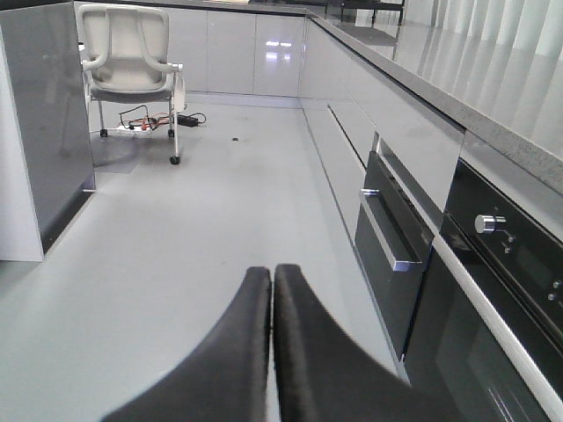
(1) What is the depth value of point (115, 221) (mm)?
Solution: Approx. 1956 millimetres
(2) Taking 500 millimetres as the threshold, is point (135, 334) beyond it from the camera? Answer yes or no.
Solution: Yes
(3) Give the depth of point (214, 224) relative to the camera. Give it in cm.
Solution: Approx. 198.8 centimetres
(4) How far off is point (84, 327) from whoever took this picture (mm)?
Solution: Approx. 1369 millimetres
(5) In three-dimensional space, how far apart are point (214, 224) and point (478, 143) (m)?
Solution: Approx. 1.389 metres
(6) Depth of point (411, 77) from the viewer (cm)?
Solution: Approx. 108.6 centimetres
